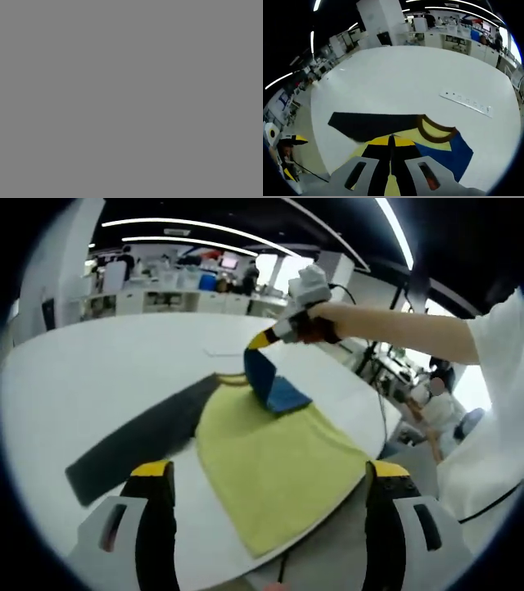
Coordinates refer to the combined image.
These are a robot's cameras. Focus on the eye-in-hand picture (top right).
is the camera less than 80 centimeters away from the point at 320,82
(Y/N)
N
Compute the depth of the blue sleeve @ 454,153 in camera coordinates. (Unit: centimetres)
Around 16.4 centimeters.
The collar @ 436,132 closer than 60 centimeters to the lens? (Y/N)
Y
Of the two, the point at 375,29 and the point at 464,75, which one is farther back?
I'd go with the point at 375,29.
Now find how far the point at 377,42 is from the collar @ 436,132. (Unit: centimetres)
It's about 312.1 centimeters.
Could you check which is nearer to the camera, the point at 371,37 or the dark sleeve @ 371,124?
That's the dark sleeve @ 371,124.
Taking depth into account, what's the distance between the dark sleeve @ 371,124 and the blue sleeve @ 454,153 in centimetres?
I'd say 30.9 centimeters.
